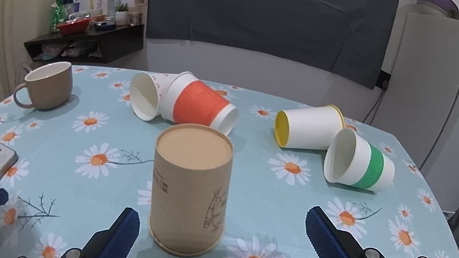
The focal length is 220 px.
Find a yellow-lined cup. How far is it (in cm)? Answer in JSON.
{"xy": [308, 127], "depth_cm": 27.6}
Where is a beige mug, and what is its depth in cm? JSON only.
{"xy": [50, 85], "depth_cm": 27.1}
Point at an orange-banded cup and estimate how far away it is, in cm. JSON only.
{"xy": [199, 104], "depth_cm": 26.5}
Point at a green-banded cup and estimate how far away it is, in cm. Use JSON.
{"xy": [357, 162], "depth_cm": 21.4}
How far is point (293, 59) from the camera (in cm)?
85.6
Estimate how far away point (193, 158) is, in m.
0.128
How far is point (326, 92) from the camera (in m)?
0.905
